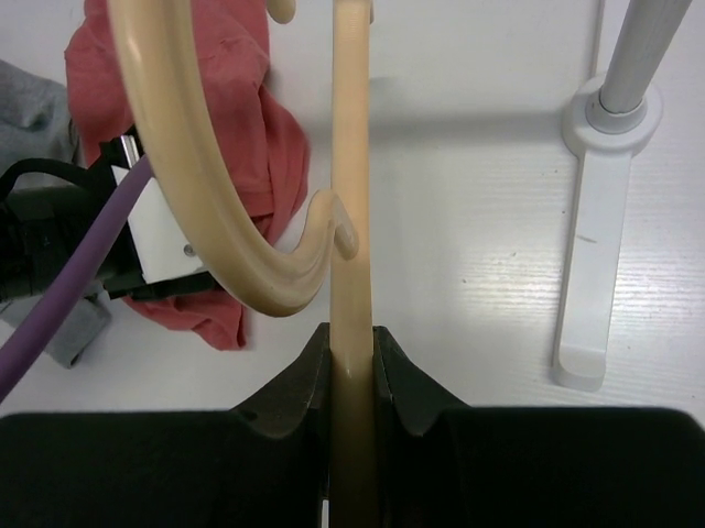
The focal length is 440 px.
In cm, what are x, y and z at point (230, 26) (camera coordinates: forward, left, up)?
(37.9, 11.5, 21.5)

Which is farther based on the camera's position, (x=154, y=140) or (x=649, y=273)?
(x=649, y=273)

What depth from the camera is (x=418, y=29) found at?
0.361m

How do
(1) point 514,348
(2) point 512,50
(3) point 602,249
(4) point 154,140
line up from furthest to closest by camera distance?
(2) point 512,50
(1) point 514,348
(3) point 602,249
(4) point 154,140

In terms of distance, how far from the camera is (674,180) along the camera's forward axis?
294 millimetres

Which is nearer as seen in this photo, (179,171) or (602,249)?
(179,171)

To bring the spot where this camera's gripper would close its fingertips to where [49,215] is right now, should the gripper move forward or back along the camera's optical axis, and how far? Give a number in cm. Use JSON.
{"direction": "forward", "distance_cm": 6.9}

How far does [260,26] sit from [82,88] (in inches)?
6.46

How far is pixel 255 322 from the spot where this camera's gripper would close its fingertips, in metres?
0.244

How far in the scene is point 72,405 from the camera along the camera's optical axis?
42.4 cm

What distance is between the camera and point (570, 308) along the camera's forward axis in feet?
0.947

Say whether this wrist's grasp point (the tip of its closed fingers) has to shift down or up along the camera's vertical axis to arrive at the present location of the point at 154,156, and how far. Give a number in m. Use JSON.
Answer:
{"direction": "up", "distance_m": 0.034}

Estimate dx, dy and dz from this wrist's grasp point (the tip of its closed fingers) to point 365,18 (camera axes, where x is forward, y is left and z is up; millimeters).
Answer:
(3, -4, 111)

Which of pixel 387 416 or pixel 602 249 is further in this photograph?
pixel 602 249

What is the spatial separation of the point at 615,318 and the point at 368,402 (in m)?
0.255

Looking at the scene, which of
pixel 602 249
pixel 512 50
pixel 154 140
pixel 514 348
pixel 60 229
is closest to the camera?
pixel 154 140

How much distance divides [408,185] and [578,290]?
148 millimetres

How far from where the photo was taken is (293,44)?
15.51 inches

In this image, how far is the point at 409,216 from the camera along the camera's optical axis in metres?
0.345

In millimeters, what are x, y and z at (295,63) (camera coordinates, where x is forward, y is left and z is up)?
(391, 59, 187)

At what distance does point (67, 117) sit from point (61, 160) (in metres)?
0.045

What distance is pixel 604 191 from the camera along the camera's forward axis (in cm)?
29.0

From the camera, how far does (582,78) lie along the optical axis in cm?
31.8

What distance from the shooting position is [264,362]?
0.368m

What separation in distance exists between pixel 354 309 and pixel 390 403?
0.132 ft

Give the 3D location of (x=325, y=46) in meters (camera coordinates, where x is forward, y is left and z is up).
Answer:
(0.384, 0.031, 0.199)

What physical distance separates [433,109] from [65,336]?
39.9 cm
